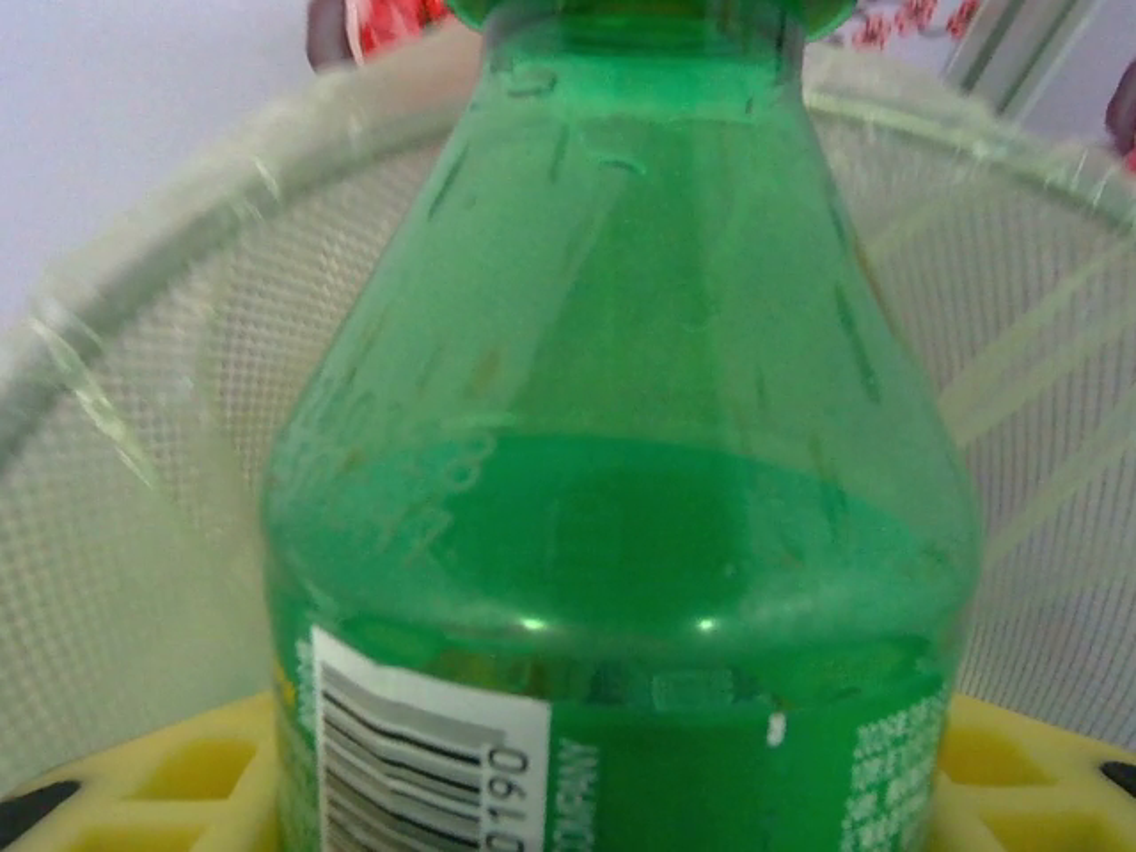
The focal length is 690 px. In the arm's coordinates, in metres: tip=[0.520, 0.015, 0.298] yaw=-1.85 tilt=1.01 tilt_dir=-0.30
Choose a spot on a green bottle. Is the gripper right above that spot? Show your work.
Green bottle: at (622, 533)
Where the gripper would land: (586, 697)
Offset right in the image ≈ 0.001 m
Offset up in the image ≈ 0.003 m
Image right, in the arm's axes = (cos(yaw), sin(yaw)) = (cos(-1.85), sin(-1.85)) = (-0.276, -0.961)
Image up, in the arm's axes = (-sin(yaw), cos(yaw)) = (0.961, -0.276)
Move = offset right · image right + offset up · image up = 0.001 · (-0.276, -0.961) + 0.003 · (0.961, -0.276) = (0.003, -0.002) m
Goal = tip + move = (0.520, 0.015) + (0.003, -0.002) = (0.523, 0.013) m
Length of the move = √(0.003² + (-0.002)²) = 0.004 m
Lined up (within 0.02 m)? 0.004 < 0.02, so yes
